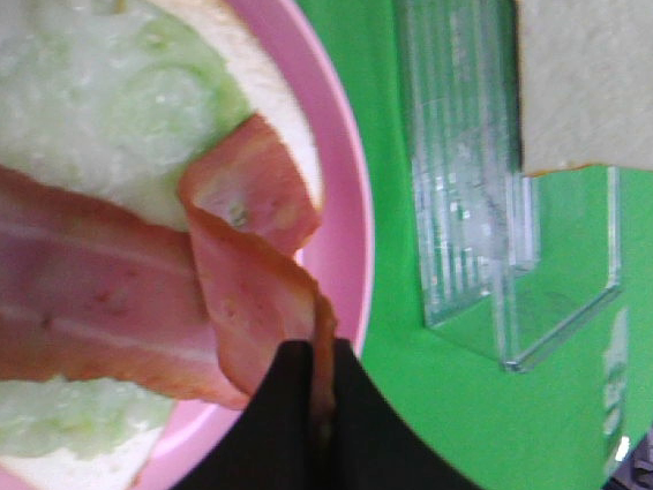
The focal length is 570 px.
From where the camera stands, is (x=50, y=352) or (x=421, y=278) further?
(x=421, y=278)

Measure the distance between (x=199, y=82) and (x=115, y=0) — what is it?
2.8 cm

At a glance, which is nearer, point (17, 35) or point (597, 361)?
point (17, 35)

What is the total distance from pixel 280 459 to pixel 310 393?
23mm

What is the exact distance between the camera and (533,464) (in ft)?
1.329

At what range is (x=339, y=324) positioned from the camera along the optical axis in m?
0.210

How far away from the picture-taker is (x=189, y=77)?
0.153m

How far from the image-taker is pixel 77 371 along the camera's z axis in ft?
0.448

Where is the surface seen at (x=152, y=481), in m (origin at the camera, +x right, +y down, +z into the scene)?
(-0.055, 0.075, 0.182)

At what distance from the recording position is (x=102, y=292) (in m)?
0.139

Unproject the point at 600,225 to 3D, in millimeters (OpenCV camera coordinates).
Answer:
(160, -12, 340)

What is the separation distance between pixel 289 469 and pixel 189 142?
0.105m

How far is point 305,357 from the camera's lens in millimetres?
107

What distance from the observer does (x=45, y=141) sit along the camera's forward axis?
12.9 centimetres

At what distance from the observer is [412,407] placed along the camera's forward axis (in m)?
0.293

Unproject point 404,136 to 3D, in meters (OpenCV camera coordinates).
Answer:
(0.036, -0.050, 0.262)

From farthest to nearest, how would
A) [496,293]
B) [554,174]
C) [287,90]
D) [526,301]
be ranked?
[554,174], [526,301], [496,293], [287,90]

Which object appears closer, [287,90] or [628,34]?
[287,90]

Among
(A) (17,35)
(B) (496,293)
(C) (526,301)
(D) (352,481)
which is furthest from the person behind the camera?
(C) (526,301)

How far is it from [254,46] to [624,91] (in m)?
0.209

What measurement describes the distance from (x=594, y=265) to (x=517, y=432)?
0.121 meters

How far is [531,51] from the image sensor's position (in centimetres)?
31.1

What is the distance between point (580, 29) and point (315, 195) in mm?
191
